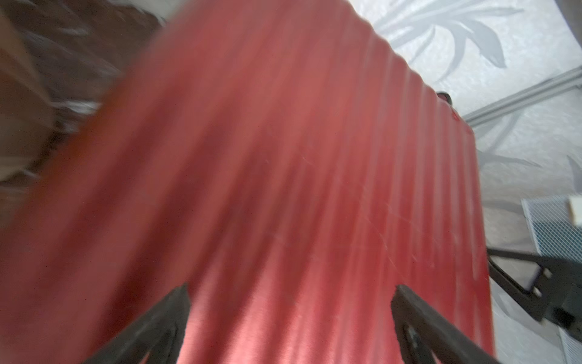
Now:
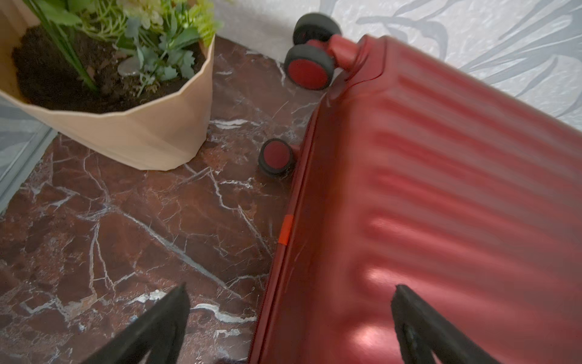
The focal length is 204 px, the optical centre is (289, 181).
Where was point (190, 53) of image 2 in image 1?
out of view
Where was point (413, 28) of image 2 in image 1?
out of view
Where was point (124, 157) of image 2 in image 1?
out of view
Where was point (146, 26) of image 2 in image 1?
out of view
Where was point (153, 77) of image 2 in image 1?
out of view
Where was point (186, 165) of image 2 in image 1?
[28, 170]
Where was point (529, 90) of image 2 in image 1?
[416, 58]
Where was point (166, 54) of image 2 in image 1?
out of view
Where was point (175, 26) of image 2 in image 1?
out of view
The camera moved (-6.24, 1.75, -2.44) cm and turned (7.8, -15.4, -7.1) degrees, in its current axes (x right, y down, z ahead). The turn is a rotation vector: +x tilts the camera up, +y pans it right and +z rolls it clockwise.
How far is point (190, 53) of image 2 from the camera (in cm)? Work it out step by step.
Same point in image 1: out of view, so can't triangulate
Depth by eye ≈ 24.5 cm
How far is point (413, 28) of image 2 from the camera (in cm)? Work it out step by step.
Same point in image 1: out of view, so can't triangulate
Depth by eye ≈ 37.4 cm
